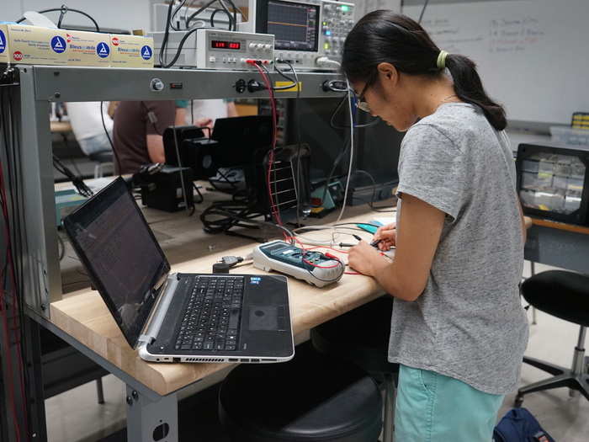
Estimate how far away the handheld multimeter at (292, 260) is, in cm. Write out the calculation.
Edges: (253, 249), (342, 276)
True size ≈ 22.6 cm
Apparent size = √((342 − 253)² + (276 − 249)²) = 93 px
Focal length ≈ 550 px
Distance from the camera = focal length × true size / apparent size = 550 × 22.6 / 93 = 133.7 cm
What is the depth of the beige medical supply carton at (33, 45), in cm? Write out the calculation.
Edges: (6, 45), (67, 47)
True size ≈ 12.0 cm
Apparent size = √((67 − 6)² + (47 − 45)²) = 61 px
Distance from the camera = focal length × true size / apparent size = 550 × 12.0 / 61 = 108.2 cm
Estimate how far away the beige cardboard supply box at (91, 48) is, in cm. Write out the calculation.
Edges: (66, 51), (111, 51)
True size ≈ 9.5 cm
Apparent size = 111 − 66 = 45 px
Distance from the camera = focal length × true size / apparent size = 550 × 9.5 / 45 = 116.1 cm
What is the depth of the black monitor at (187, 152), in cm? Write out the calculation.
Edges: (164, 148), (217, 148)
True size ≈ 20.4 cm
Apparent size = 217 − 164 = 53 px
Distance from the camera = focal length × true size / apparent size = 550 × 20.4 / 53 = 211.7 cm
